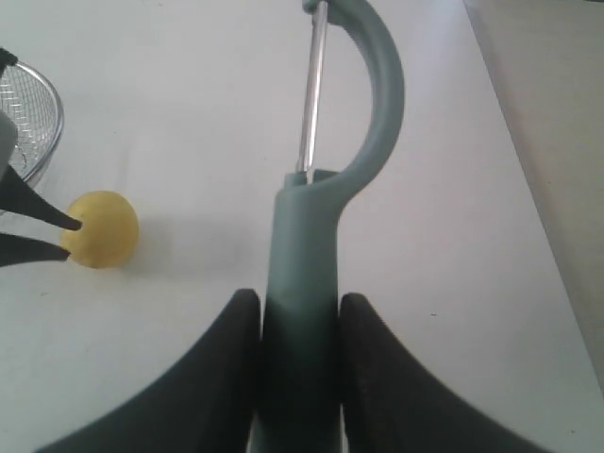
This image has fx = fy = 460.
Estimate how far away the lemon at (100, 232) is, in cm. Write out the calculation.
Real size ≈ 6.0 cm
Edges: (93, 267), (110, 191)
Size in pixels = √((110 − 93)² + (267 − 191)²) = 78 px
Depth = focal length × real size ÷ size in pixels = 460 × 6.0 ÷ 78 = 35.4 cm
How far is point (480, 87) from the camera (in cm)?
57.3
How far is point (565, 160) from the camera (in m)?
0.513
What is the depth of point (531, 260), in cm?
43.5
